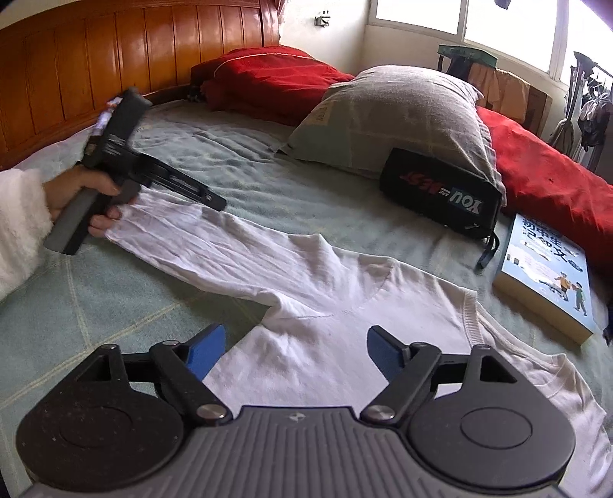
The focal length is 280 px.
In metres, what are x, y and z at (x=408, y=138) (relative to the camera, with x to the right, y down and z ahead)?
(0.200, -0.222, 0.445)

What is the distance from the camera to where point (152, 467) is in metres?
0.037

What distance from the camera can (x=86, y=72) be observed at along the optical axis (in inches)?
25.25

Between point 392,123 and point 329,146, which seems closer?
point 392,123

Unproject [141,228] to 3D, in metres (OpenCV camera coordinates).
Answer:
(-0.207, -0.046, 0.340)

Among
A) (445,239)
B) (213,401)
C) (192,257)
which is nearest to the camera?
(213,401)

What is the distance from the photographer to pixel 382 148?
0.466 m

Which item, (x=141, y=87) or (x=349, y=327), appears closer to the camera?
(x=349, y=327)

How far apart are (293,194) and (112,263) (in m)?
0.283

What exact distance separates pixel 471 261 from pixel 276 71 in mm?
807

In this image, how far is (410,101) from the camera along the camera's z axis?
46.9 centimetres

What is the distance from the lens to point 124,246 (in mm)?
309

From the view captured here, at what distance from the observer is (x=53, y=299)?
0.781ft

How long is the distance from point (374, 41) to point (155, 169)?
8.239 ft

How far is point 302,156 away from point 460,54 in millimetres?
1447

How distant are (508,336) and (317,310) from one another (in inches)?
8.89

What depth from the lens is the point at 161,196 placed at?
15.97 inches

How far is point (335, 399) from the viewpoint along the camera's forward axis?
0.658ft

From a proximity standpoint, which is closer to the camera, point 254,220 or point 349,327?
point 349,327

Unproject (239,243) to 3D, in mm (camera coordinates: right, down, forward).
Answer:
(-68, -23, 335)

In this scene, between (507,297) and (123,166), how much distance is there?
18.72 inches

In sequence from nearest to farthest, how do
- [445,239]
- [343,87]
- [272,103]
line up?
[445,239], [343,87], [272,103]

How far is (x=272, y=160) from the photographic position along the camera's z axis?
53.3 centimetres
